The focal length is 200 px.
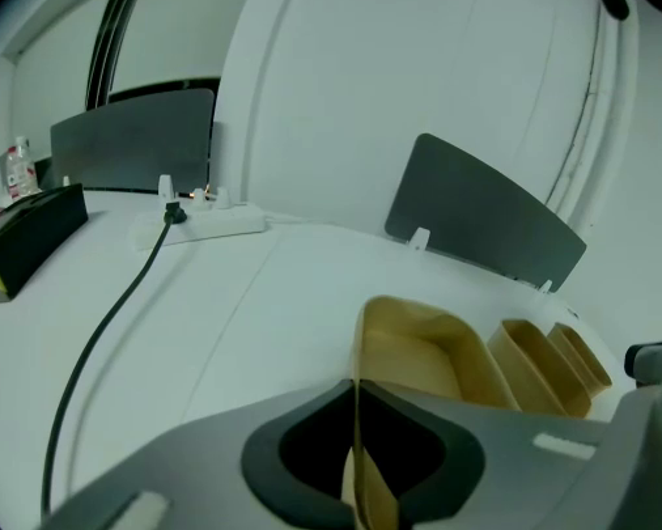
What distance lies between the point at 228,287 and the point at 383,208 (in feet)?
1.486

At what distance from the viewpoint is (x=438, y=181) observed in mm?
381

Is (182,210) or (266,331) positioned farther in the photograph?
(182,210)

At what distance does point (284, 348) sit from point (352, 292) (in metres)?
0.126

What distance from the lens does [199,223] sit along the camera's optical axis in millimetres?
285

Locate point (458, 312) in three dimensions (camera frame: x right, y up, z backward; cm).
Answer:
(21.0, -7.6, -27.9)

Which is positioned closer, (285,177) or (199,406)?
(199,406)

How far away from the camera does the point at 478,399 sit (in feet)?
0.380

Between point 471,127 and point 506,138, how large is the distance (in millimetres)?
133

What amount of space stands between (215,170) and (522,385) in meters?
0.714

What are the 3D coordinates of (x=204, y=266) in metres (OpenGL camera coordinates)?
(-0.169, 0.001, -0.246)

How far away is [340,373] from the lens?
0.525ft

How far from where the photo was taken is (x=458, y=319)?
152 mm

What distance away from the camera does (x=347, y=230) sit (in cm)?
46.5

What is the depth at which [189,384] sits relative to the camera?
0.122m

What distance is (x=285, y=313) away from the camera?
0.687ft

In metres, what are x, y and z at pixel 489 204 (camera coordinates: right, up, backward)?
(0.385, 0.159, -0.391)

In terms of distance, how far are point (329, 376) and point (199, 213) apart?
12.45 inches

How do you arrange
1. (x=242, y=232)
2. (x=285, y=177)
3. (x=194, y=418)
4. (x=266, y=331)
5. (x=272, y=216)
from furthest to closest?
(x=285, y=177), (x=272, y=216), (x=242, y=232), (x=266, y=331), (x=194, y=418)

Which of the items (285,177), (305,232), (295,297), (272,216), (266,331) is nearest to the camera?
(266,331)

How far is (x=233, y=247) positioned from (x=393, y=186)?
422 mm

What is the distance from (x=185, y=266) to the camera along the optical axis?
236mm
